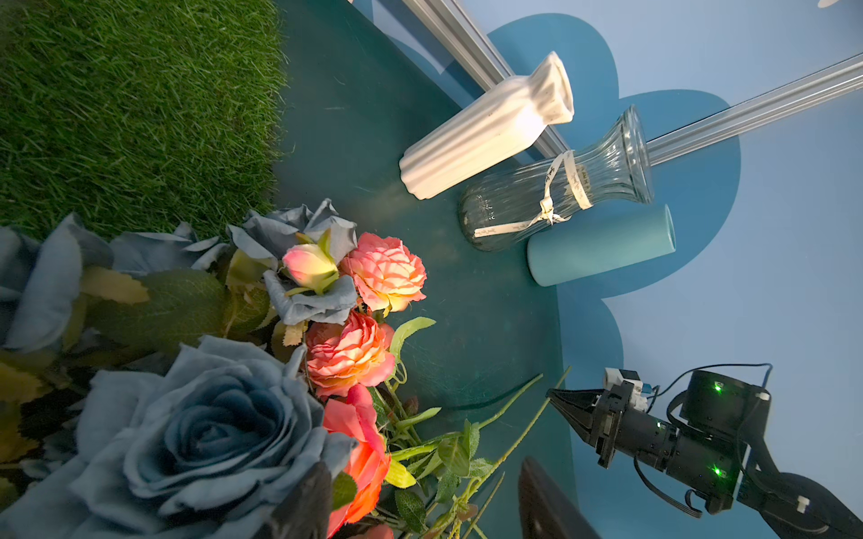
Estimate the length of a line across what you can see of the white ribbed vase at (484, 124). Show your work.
Actual size ≈ 5.6 cm
Opposite edges: (471, 104), (505, 158)
Size in pixels = √((505 − 471)² + (158 − 104)²) = 64 px
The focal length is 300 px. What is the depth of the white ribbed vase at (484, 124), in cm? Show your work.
Distance = focal length × actual size ÷ size in pixels = 300 × 5.6 ÷ 64 = 26.2 cm
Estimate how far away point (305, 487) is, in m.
0.071
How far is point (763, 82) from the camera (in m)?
0.466
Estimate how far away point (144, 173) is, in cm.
17.9
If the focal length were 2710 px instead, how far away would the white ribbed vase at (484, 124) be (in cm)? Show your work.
Distance = focal length × actual size ÷ size in pixels = 2710 × 5.6 ÷ 64 = 237.1 cm
